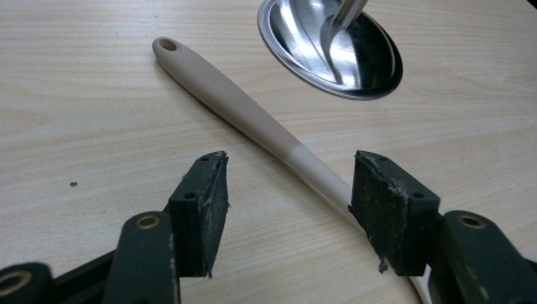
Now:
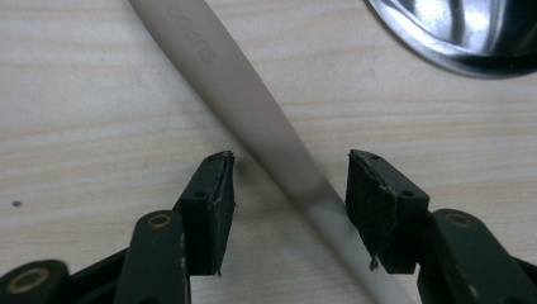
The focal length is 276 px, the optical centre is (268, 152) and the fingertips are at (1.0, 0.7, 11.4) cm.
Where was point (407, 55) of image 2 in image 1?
[317, 90]
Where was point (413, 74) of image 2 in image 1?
[323, 98]
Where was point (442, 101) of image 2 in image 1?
[343, 110]
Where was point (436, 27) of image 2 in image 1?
[327, 77]
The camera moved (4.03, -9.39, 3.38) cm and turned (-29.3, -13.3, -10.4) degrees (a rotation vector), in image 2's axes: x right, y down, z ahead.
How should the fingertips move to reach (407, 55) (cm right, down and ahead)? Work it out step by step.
In image 1: (317, 90)
Lens distortion: small
Corrected for the turn = (317, 90) rotated by (29.3, 13.3, 10.4) degrees = (448, -89)
Shift in y = -89 - 55 = -144 px
Pixels from centre = -89 - 152 = -241 px
Depth = (focal length × move down - pixels from centre × move ahead) / shift = (276 × (-9.39) - (-241) × 3.38) / (-144) = (-2591.64 - (-814.58)) / (-144) = -1777.06 / (-144) = 12.3 cm
Right of the camera = (x - centre x) × depth / focal length = (407 - 268) × 12.3 / 276 = 6.2 cm
Down from the camera = (y - centre y) × depth / focal length = (55 - 152) × 12.3 / 276 = -4.3 cm
From the fingertips = (right, down, depth) - fingertips = (6.2, -4.3, 12.3) - (1.0, 0.7, 11.4) = (5.2, -5.0, 0.9) cm
Between the fingers? no
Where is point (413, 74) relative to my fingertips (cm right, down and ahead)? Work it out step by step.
In image 1: (323, 98)
Lens distortion: small
Corrected for the turn = (323, 98) rotated by (29.3, 13.3, 10.4) degrees = (452, -74)
Shift in y = -74 - 74 = -148 px
Pixels from centre = -74 - 152 = -226 px
Depth = (focal length × move down - pixels from centre × move ahead) / shift = (276 × (-9.39) - (-226) × 3.38) / (-148) = (-2591.64 - (-763.88)) / (-148) = -1827.76 / (-148) = 12.3 cm
Right of the camera = (x - centre x) × depth / focal length = (413 - 268) × 12.3 / 276 = 6.5 cm
Down from the camera = (y - centre y) × depth / focal length = (74 - 152) × 12.3 / 276 = -3.5 cm
From the fingertips = (right, down, depth) - fingertips = (6.5, -3.5, 12.3) - (1.0, 0.7, 11.4) = (5.5, -4.2, 0.9) cm
Between the fingers? no
